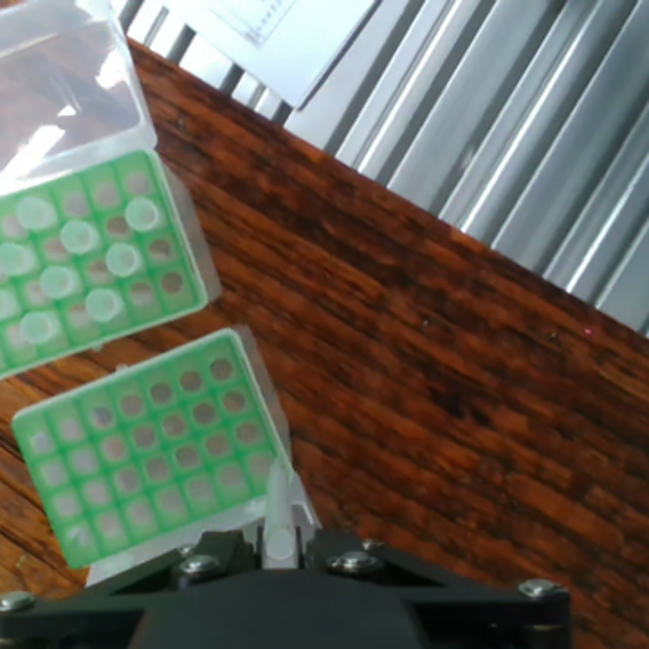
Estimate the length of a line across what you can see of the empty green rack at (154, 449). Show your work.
Physical span ≈ 8.4 cm
Opposite edges: (126, 369), (189, 523)
Span in the image = √((189 − 126)² + (523 − 369)²) = 166 px
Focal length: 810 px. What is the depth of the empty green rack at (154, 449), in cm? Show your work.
Distance = focal length × physical span / span in the image = 810 × 8.4 / 166 = 41.0 cm
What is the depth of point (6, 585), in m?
0.56
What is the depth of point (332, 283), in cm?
54.2
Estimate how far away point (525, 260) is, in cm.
54.0
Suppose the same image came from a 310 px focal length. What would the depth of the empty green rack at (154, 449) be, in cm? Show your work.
Distance = focal length × physical span / span in the image = 310 × 8.4 / 166 = 15.7 cm
